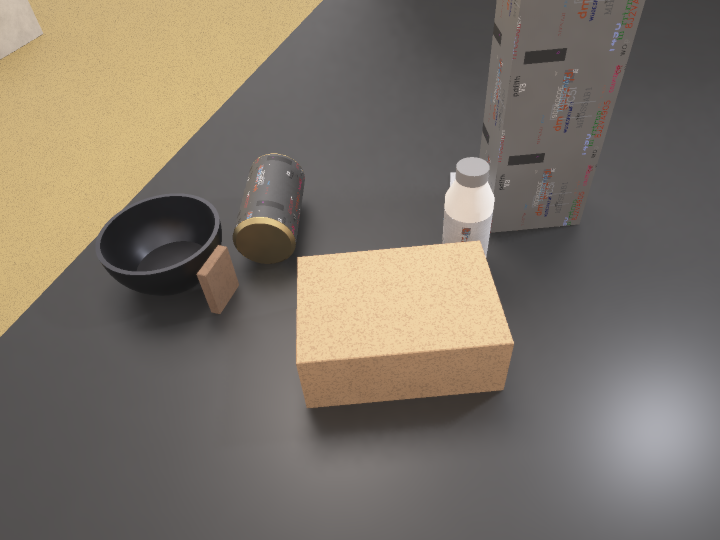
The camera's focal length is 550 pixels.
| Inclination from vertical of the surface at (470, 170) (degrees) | 89 degrees |
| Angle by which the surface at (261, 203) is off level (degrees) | 0 degrees |
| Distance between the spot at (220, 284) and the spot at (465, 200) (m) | 0.25m |
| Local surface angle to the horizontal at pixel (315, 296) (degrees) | 0 degrees |
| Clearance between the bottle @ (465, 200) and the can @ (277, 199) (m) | 0.15m |
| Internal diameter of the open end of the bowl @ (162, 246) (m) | 0.12m |
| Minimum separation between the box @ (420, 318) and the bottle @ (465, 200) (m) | 0.02m |
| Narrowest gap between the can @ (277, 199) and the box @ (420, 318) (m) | 0.06m |
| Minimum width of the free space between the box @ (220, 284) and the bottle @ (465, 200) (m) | 0.22m |
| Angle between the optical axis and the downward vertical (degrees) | 45 degrees |
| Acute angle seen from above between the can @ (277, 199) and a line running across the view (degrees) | 89 degrees |
